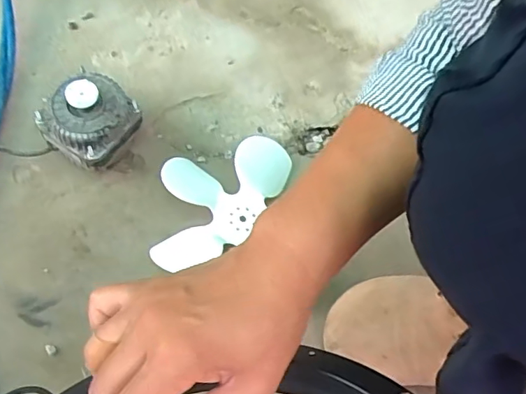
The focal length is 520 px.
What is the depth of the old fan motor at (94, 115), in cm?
52.5
